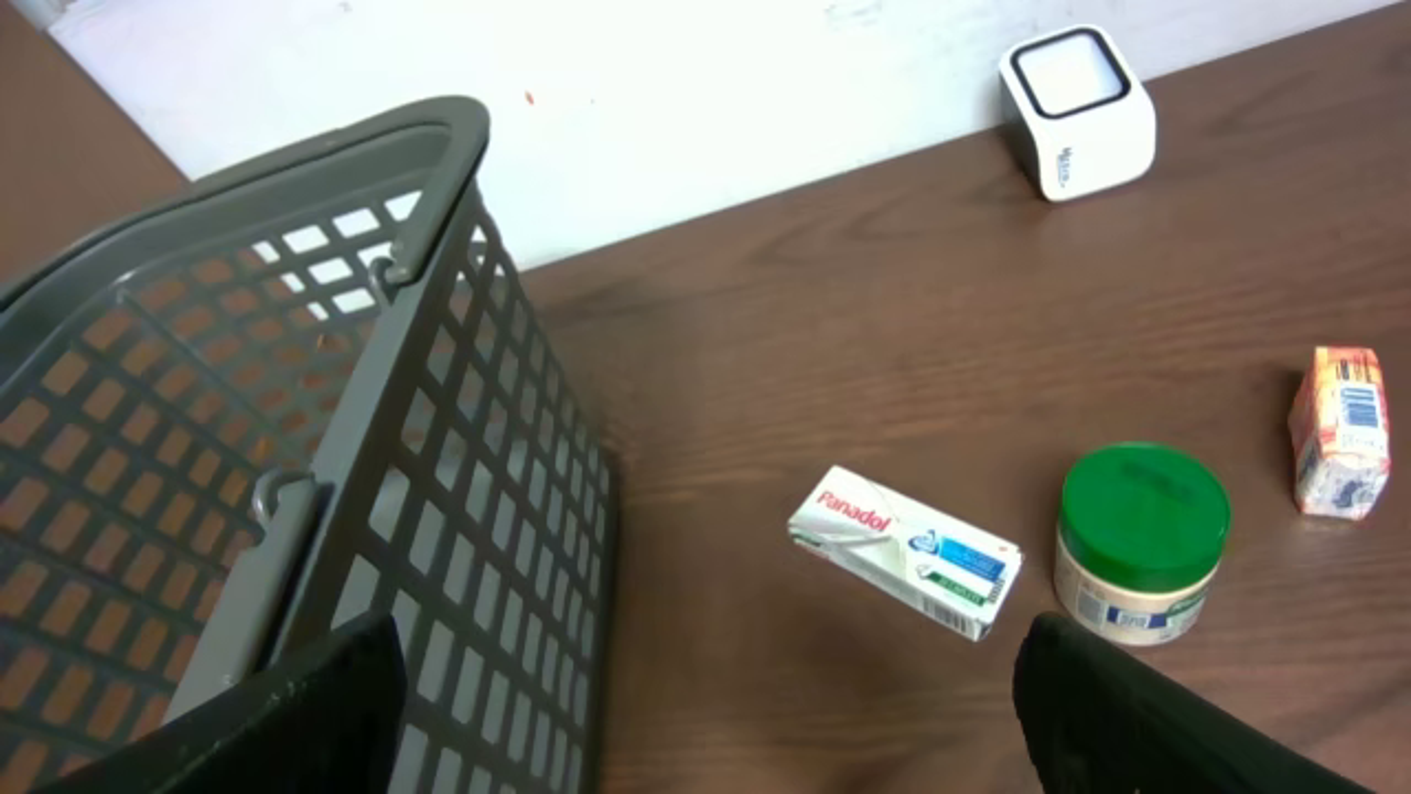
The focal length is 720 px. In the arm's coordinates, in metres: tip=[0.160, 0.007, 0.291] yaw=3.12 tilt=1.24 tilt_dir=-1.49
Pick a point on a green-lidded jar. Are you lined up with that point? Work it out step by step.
Green-lidded jar: at (1143, 517)
Spot straight below the gripper: below the image
Offset right in the image ≈ 0.131 m
Offset up in the image ≈ 0.135 m
Image right, in the arm's axes = (cos(yaw), sin(yaw)) = (cos(3.12), sin(3.12)) = (-1.000, 0.022)
Image up, in the arm's axes = (-sin(yaw), cos(yaw)) = (-0.022, -1.000)
Move = offset right · image right + offset up · image up = 0.131 · (-1.000, 0.022) + 0.135 · (-0.022, -1.000) = (-0.134, -0.132) m
New position = tip + move = (0.160, 0.007) + (-0.134, -0.132) = (0.026, -0.125) m
Length of the move = √((-0.134)² + (-0.132)²) = 0.188 m
Lined up (within 0.02 m)? 0.188 ≥ 0.02, so no
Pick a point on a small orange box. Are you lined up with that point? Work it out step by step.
Small orange box: at (1339, 422)
Spot straight below the gripper: below the image
Offset right in the image ≈ 0.242 m
Offset up in the image ≈ 0.187 m
Image right, in the arm's axes = (cos(yaw), sin(yaw)) = (cos(3.12), sin(3.12)) = (-1.000, 0.022)
Image up, in the arm's axes = (-sin(yaw), cos(yaw)) = (-0.022, -1.000)
Move = offset right · image right + offset up · image up = 0.242 · (-1.000, 0.022) + 0.187 · (-0.022, -1.000) = (-0.246, -0.182) m
New position = tip + move = (0.160, 0.007) + (-0.246, -0.182) = (-0.086, -0.175) m
Length of the move = √((-0.246)² + (-0.182)²) = 0.306 m
Lined up (within 0.02 m)? 0.306 ≥ 0.02, so no
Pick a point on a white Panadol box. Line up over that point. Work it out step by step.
White Panadol box: at (918, 552)
Spot straight below the gripper: below the image
Offset right in the image ≈ 0.036 m
Offset up in the image ≈ 0.167 m
Image right, in the arm's axes = (cos(yaw), sin(yaw)) = (cos(3.12), sin(3.12)) = (-1.000, 0.022)
Image up, in the arm's axes = (-sin(yaw), cos(yaw)) = (-0.022, -1.000)
Move = offset right · image right + offset up · image up = 0.036 · (-1.000, 0.022) + 0.167 · (-0.022, -1.000) = (-0.040, -0.166) m
New position = tip + move = (0.160, 0.007) + (-0.040, -0.166) = (0.120, -0.159) m
Length of the move = √((-0.040)² + (-0.166)²) = 0.171 m
Lined up before the move (within 0.02 m)? 0.171 ≥ 0.02, so no
